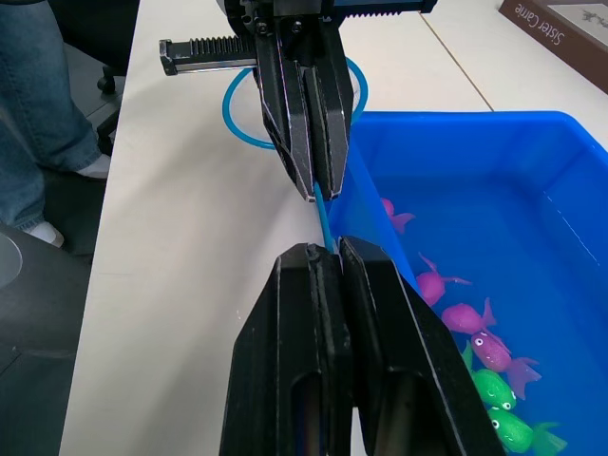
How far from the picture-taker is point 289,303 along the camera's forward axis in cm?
6.6

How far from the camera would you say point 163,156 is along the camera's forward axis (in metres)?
0.326

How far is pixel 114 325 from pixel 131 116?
0.208 m

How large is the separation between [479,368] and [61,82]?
3.481 ft

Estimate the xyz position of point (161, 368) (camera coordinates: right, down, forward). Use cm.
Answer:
(-8.3, 8.4, 22.0)

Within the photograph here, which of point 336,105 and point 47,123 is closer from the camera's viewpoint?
point 336,105

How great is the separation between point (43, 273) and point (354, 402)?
375mm

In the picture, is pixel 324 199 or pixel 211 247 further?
pixel 211 247

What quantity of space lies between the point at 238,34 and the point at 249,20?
0.016 meters

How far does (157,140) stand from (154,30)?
0.201 m

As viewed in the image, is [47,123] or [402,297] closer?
[402,297]

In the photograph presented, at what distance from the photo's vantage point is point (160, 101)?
372 millimetres

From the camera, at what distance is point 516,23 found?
24.78 inches

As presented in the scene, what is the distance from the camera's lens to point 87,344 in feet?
0.723

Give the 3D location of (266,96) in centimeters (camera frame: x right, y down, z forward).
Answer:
(-1.3, -4.7, 13.9)

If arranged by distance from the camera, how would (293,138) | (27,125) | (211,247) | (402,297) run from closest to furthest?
(402,297)
(293,138)
(211,247)
(27,125)

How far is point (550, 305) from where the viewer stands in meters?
0.263

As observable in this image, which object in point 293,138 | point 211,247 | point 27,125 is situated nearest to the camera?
point 293,138

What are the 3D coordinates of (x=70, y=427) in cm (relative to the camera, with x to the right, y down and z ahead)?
(-12.0, 10.5, 19.5)

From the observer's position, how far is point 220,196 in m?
0.306

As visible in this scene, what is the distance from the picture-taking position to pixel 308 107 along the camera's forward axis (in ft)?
0.476

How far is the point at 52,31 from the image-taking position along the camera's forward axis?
83.5cm

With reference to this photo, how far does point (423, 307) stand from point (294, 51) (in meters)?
0.124
